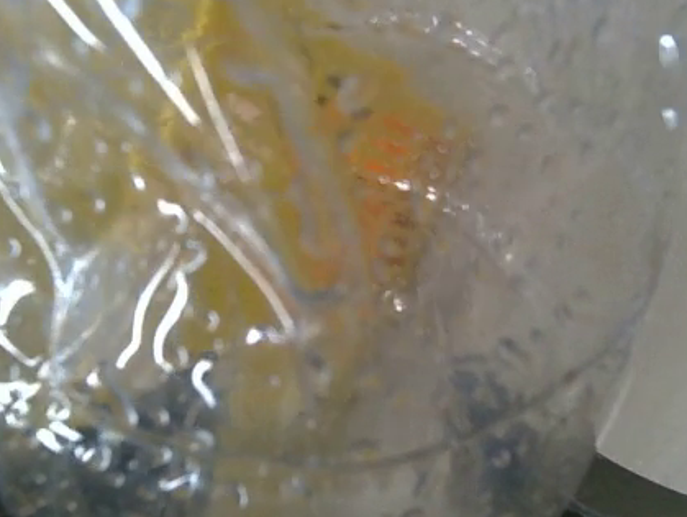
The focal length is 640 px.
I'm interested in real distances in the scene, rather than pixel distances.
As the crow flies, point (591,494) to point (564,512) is 0.5 inches.
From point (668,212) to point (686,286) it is 1.7 inches.
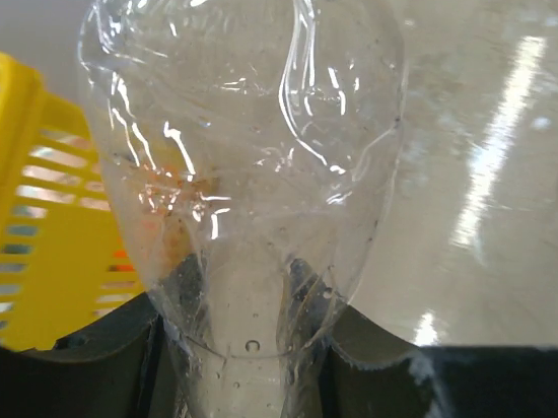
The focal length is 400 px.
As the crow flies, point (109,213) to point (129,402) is 12.3 inches.
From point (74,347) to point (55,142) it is 10.3 inches.
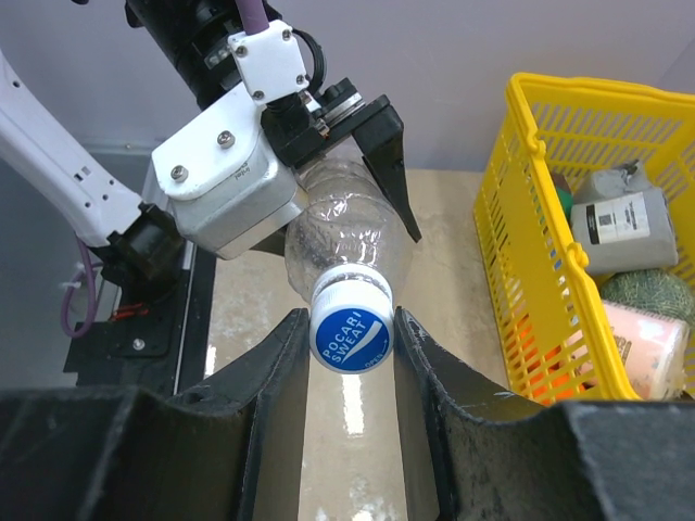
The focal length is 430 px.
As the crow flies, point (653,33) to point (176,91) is 28.7 inches.
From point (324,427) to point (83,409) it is 1.0 inches.
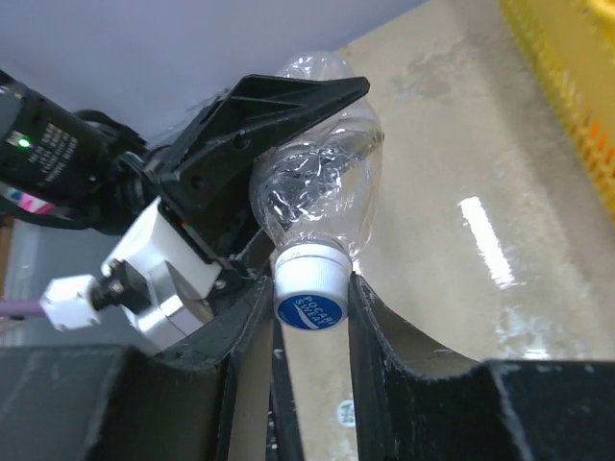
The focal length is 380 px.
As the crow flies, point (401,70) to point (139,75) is 17.4 inches.
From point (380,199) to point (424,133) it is 4.3 inches.
